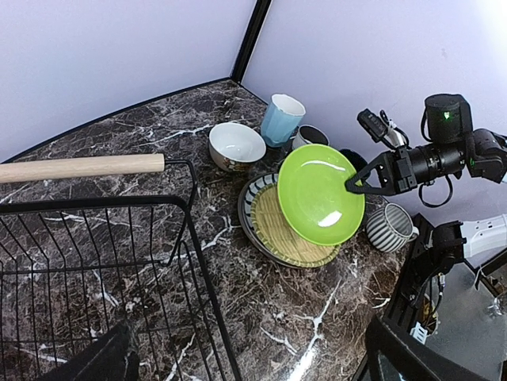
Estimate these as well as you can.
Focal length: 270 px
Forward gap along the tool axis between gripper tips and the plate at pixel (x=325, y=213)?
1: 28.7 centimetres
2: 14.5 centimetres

1: 28.7 centimetres

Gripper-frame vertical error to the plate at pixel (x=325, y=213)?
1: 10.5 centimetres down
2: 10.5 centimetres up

1: 10.5 centimetres down

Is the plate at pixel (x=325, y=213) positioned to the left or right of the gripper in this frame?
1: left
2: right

2: right

